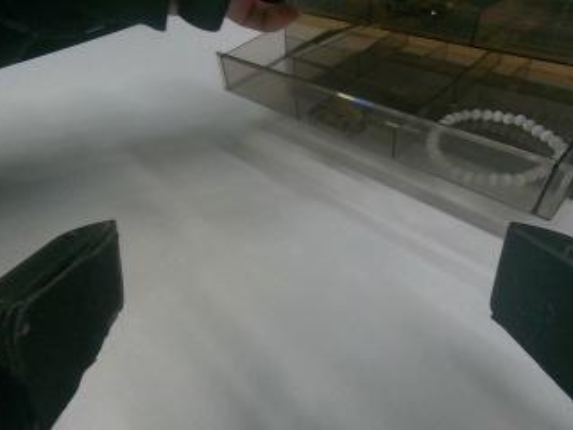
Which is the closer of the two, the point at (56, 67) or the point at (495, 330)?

point at (495, 330)

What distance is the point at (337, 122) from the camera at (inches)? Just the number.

8.9

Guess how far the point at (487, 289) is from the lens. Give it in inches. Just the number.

7.5

